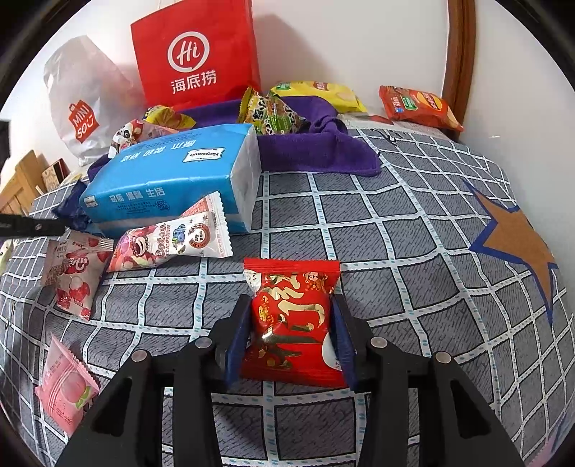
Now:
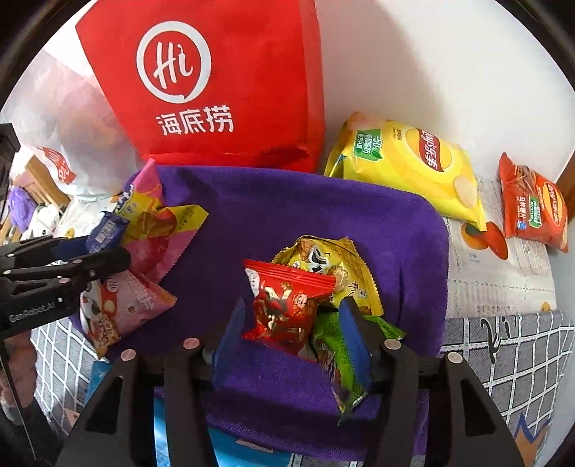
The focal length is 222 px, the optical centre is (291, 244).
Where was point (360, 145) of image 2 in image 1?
[279, 86]
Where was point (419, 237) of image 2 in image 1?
[313, 105]
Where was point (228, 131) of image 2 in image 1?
[213, 83]
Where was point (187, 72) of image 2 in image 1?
[196, 55]
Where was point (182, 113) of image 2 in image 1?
[188, 77]
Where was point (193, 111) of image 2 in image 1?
[195, 75]
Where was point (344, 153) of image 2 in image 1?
[271, 89]
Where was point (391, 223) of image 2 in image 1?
[299, 107]
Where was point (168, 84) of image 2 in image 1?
[184, 62]
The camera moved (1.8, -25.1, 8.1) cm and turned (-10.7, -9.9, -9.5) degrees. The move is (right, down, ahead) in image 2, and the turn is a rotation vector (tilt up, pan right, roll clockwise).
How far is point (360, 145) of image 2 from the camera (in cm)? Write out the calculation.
Same point in image 1: (279, 86)
Lens distortion: too large to triangulate
Depth by eye ≈ 18.9 cm
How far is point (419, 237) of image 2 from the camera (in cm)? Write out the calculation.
Same point in image 1: (313, 105)
Lens distortion: too large to triangulate
Depth by eye ≈ 15.9 cm
